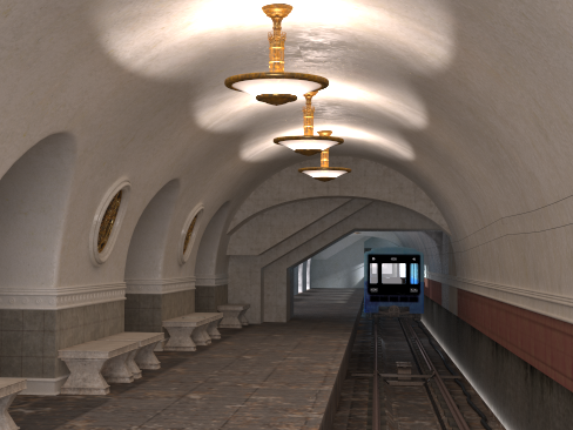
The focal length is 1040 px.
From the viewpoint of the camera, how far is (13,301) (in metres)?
12.0

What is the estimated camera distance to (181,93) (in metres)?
12.6

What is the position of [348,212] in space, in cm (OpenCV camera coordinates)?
(152, -8, 2592)

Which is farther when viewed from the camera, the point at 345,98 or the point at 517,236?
the point at 345,98

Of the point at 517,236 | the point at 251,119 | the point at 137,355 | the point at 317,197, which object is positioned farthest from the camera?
the point at 317,197

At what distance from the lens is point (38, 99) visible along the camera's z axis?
930 centimetres

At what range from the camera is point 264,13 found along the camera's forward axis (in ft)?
33.1

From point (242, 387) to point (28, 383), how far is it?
2.62 meters

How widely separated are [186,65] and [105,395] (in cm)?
389

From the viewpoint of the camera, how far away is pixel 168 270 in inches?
728

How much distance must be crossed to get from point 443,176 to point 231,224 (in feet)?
23.6

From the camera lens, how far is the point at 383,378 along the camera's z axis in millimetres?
22863

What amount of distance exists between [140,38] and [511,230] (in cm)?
636

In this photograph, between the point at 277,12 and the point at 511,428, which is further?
the point at 511,428

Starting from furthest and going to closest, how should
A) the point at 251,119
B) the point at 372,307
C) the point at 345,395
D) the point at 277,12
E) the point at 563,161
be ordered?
1. the point at 372,307
2. the point at 345,395
3. the point at 251,119
4. the point at 277,12
5. the point at 563,161

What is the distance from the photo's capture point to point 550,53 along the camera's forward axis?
7449mm

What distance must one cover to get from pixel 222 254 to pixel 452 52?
51.0 ft

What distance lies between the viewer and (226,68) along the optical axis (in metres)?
12.5

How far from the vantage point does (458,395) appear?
20.5m

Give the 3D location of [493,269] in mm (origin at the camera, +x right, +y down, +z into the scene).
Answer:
(3342, 878, 16980)

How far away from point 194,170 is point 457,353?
11.4m

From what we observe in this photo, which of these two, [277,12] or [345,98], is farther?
[345,98]

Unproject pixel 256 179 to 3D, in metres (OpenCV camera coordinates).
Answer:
(-0.67, -0.80, 23.27)
